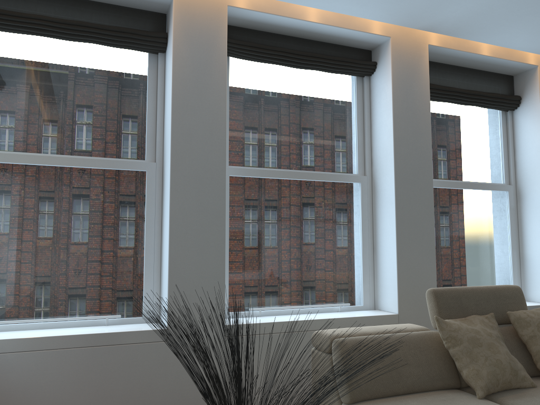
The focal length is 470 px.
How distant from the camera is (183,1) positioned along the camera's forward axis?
3.35 metres

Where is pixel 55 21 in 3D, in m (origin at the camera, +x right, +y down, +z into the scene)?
(-1.48, -1.24, 3.22)

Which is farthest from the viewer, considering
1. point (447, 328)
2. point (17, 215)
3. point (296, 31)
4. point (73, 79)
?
point (296, 31)

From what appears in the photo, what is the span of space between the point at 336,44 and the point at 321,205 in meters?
1.44

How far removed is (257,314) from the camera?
3679 millimetres

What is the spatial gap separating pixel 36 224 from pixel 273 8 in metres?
2.35

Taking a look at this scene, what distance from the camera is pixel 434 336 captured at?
2885mm

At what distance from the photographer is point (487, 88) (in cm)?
474

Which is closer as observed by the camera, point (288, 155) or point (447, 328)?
point (447, 328)

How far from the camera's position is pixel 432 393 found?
2.64 m

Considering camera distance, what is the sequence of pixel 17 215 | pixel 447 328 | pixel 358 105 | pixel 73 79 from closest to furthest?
pixel 447 328 < pixel 17 215 < pixel 73 79 < pixel 358 105

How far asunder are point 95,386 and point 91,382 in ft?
0.12

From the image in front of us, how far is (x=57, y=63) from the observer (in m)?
3.35

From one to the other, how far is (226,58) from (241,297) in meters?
1.81

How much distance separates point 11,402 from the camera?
108 inches

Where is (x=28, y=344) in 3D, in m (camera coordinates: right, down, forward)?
(-1.44, 0.85, 2.80)

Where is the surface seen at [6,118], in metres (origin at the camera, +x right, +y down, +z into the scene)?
(-1.80, -0.57, 3.20)

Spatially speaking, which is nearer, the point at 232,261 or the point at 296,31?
the point at 232,261

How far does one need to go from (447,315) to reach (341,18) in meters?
2.44

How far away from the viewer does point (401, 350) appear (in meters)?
2.73

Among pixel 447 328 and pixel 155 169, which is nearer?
pixel 447 328

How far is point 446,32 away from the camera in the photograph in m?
3.91

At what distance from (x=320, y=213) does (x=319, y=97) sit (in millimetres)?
1027
